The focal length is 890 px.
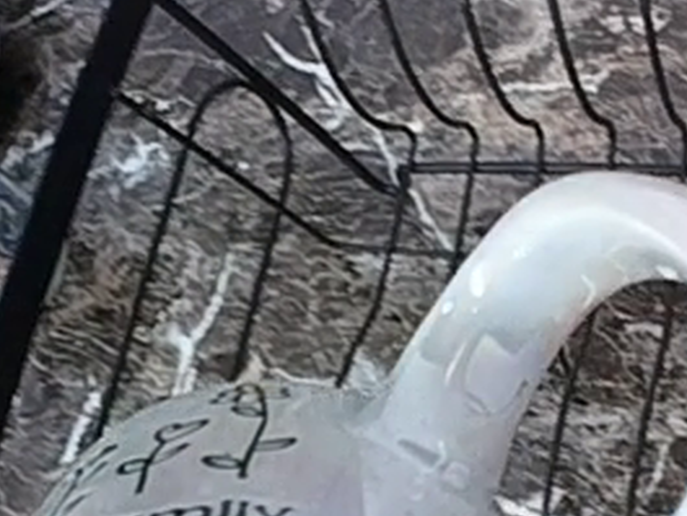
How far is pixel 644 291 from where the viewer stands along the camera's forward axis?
302mm

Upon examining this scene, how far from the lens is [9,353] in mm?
221

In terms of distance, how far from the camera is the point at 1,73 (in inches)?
22.44

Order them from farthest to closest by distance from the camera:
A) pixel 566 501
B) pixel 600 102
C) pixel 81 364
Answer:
1. pixel 81 364
2. pixel 600 102
3. pixel 566 501

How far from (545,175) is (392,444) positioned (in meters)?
0.26

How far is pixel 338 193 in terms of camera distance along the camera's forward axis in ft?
1.26

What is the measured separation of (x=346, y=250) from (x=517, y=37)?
0.12 meters

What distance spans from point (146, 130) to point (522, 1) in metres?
0.21

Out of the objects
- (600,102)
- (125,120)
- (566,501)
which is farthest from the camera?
(125,120)

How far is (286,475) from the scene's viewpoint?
0.09 metres

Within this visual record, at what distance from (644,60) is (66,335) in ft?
0.99

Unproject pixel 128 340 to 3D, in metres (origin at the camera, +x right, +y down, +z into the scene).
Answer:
(-0.099, 0.038, 0.402)

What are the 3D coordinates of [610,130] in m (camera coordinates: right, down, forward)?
(0.102, -0.049, 0.328)

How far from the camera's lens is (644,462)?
0.28 meters

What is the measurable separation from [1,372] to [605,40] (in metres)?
0.27

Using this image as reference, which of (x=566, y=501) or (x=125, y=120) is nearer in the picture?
(x=566, y=501)

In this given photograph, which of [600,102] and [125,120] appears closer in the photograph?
[600,102]

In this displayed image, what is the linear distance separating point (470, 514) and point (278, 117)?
324mm

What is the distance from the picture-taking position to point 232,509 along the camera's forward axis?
85mm

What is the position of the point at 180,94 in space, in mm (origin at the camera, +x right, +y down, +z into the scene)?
(-85, -88, 463)

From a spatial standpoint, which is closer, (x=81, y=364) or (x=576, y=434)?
(x=576, y=434)

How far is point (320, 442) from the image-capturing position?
0.331ft

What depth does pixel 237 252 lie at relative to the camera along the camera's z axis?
0.40 metres
